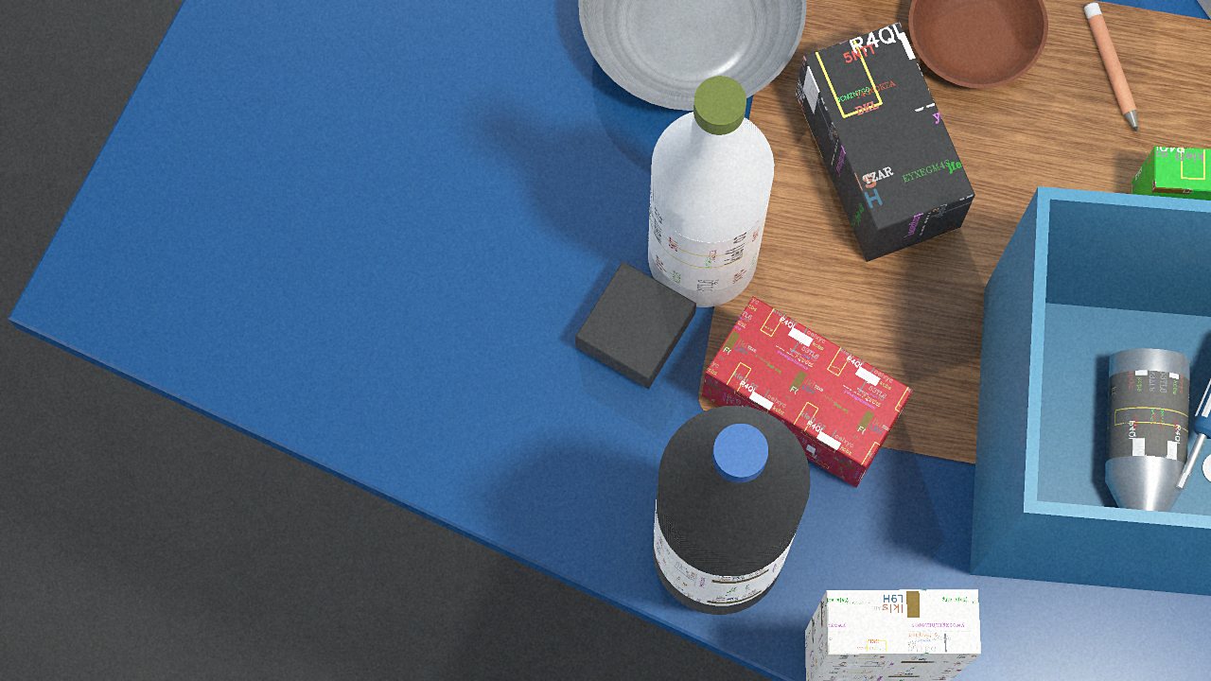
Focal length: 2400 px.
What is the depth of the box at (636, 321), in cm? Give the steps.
Physical size ≈ 6.7 cm
Opposite edges: (609, 366), (660, 283)
Apparent size = sqrt((660 - 609)^2 + (366 - 283)^2) = 97 px
Depth = focal length * physical size / apparent size = 2400 * 6.7 / 97 = 165.8 cm
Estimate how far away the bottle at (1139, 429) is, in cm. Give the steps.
Physical size ≈ 5.2 cm
Opposite edges: (1107, 428), (1188, 431)
Apparent size = sqrt((1188 - 1107)^2 + (431 - 428)^2) = 81 px
Depth = focal length * physical size / apparent size = 2400 * 5.2 / 81 = 154.1 cm
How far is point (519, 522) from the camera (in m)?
1.617
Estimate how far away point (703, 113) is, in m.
1.370
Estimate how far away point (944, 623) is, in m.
1.423
